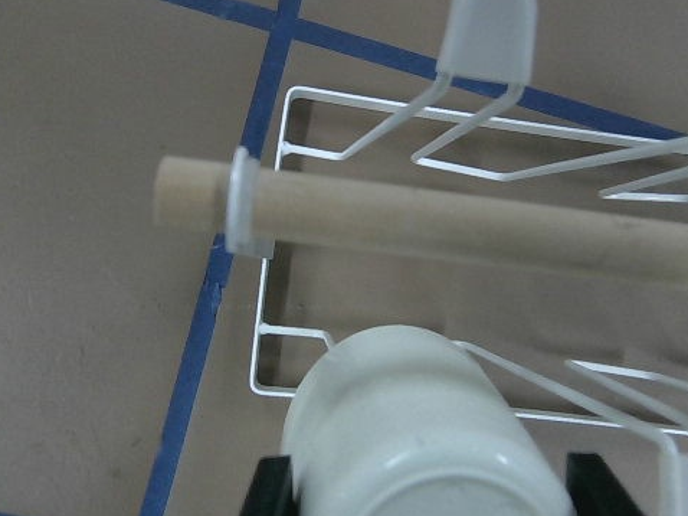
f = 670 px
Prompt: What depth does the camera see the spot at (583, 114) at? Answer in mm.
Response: 299 mm.

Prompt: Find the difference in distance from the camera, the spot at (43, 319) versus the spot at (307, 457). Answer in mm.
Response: 134 mm.

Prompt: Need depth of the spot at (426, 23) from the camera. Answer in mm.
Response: 297 mm.

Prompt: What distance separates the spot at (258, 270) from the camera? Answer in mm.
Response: 292 mm.

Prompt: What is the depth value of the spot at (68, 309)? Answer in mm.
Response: 289 mm.

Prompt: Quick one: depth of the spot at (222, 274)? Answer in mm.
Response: 291 mm.

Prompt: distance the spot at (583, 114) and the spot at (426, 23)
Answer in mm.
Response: 82 mm.

